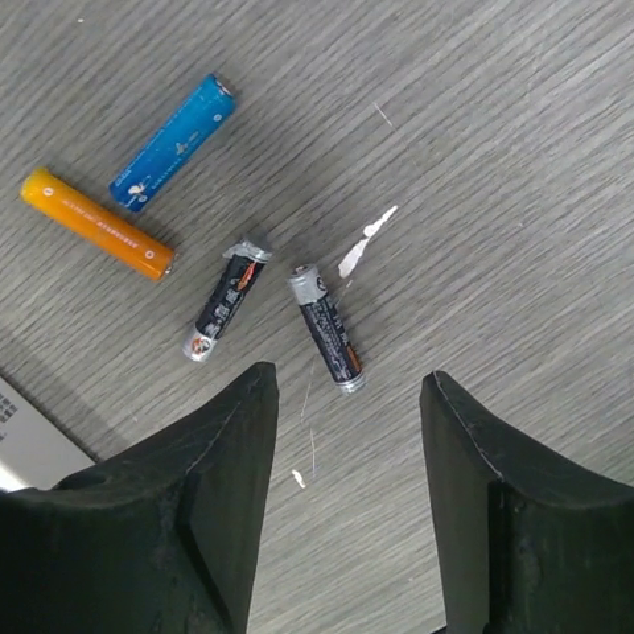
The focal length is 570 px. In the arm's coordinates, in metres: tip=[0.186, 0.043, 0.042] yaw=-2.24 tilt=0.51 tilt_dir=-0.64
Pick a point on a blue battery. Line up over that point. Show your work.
Blue battery: at (206, 108)
Where the gripper would land: (351, 339)
Error right in the image ≈ -0.037 m
Error up in the image ≈ 0.068 m
Image right, in the arm's axes = (cos(yaw), sin(yaw)) = (cos(-2.24), sin(-2.24)) = (-0.620, -0.784)
Image up, in the arm's axes = (-sin(yaw), cos(yaw)) = (0.784, -0.620)
Move = error right × image right + error up × image up = -0.037 × (-0.620, -0.784) + 0.068 × (0.784, -0.620) = (0.076, -0.013) m
Goal = tip + move = (0.186, 0.043) + (0.076, -0.013) = (0.262, 0.030) m
Distance to move = √(0.076² + (-0.013)²) = 0.077 m
Already lined up (within 0.02 m)? 0.077 ≥ 0.02, so no
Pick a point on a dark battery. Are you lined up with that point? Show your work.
Dark battery: at (320, 313)
Where the gripper would land: (351, 339)
Error right in the image ≈ -0.009 m
Error up in the image ≈ 0.010 m
Image right, in the arm's axes = (cos(yaw), sin(yaw)) = (cos(-2.24), sin(-2.24)) = (-0.620, -0.784)
Image up, in the arm's axes = (-sin(yaw), cos(yaw)) = (0.784, -0.620)
Move = error right × image right + error up × image up = -0.009 × (-0.620, -0.784) + 0.010 × (0.784, -0.620) = (0.013, 0.001) m
Goal = tip + move = (0.186, 0.043) + (0.013, 0.001) = (0.199, 0.044) m
Distance to move = √(0.013² + 0.001²) = 0.013 m
Lined up (within 0.02 m)? 0.013 < 0.02, so yes
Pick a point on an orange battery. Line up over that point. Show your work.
Orange battery: at (50, 197)
Where the gripper would land: (351, 339)
Error right in the image ≈ -0.082 m
Error up in the image ≈ 0.045 m
Image right, in the arm's axes = (cos(yaw), sin(yaw)) = (cos(-2.24), sin(-2.24)) = (-0.620, -0.784)
Image up, in the arm's axes = (-sin(yaw), cos(yaw)) = (0.784, -0.620)
Move = error right × image right + error up × image up = -0.082 × (-0.620, -0.784) + 0.045 × (0.784, -0.620) = (0.086, 0.036) m
Goal = tip + move = (0.186, 0.043) + (0.086, 0.036) = (0.272, 0.079) m
Distance to move = √(0.086² + 0.036²) = 0.093 m
Already lined up (within 0.02 m)? 0.093 ≥ 0.02, so no
